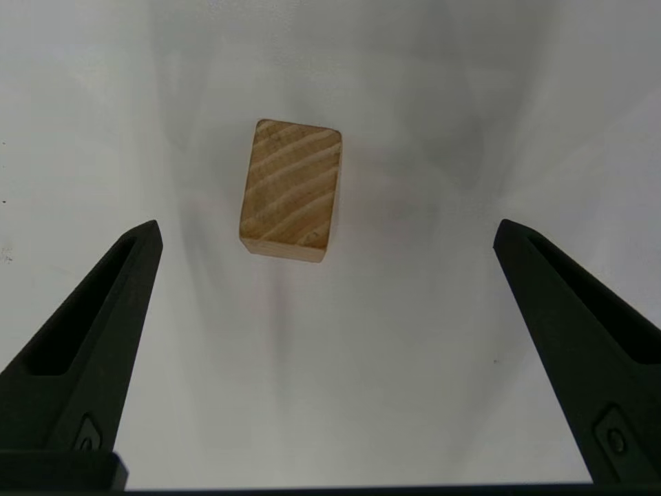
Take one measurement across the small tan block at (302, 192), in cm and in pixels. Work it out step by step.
Real size: about 2.5 cm
Edge pixels: (246, 184), (334, 197)
Size in the image = sqrt((334 - 246)^2 + (197 - 184)^2) = 89 px
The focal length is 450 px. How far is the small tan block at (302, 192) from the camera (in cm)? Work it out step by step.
Depth = focal length * real size / size in the image = 450 * 2.5 / 89 = 12.6 cm
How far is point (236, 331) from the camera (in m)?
0.183
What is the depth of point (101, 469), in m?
0.059
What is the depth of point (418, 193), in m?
0.136
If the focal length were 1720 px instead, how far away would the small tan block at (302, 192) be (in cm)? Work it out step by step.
Depth = focal length * real size / size in the image = 1720 * 2.5 / 89 = 48.3 cm
